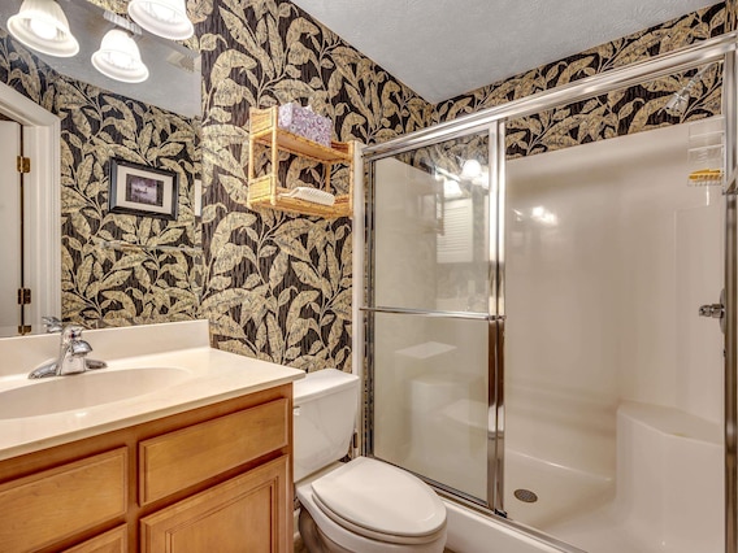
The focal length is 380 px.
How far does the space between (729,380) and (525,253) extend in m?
1.36

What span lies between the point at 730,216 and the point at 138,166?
75.5 inches

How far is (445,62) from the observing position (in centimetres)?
221

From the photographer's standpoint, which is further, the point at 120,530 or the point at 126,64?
the point at 126,64

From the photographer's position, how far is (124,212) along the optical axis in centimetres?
130

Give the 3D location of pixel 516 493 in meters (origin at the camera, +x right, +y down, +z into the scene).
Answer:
(0.78, 1.15, 2.01)

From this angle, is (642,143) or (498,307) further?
(642,143)

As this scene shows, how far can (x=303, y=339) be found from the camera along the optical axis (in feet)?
5.89

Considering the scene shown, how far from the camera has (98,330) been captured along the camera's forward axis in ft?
3.99

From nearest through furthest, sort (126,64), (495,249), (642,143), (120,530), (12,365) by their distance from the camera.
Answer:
(120,530) → (12,365) → (126,64) → (495,249) → (642,143)

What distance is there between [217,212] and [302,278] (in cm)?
49

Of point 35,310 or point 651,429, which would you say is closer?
point 35,310

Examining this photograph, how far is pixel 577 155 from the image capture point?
7.23 ft

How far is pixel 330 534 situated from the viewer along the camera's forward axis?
124 cm

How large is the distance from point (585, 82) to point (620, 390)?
162 cm

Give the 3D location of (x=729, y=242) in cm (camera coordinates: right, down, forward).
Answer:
(107, -10, 114)

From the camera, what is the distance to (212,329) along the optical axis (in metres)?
1.49

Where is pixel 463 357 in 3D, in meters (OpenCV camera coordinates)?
(0.47, 0.41, 1.89)

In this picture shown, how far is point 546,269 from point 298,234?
1543mm

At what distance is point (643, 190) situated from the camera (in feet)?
6.70

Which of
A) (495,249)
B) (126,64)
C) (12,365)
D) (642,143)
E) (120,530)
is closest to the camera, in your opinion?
(120,530)

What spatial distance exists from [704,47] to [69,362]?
2.07m

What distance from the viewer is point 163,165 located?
4.54 feet
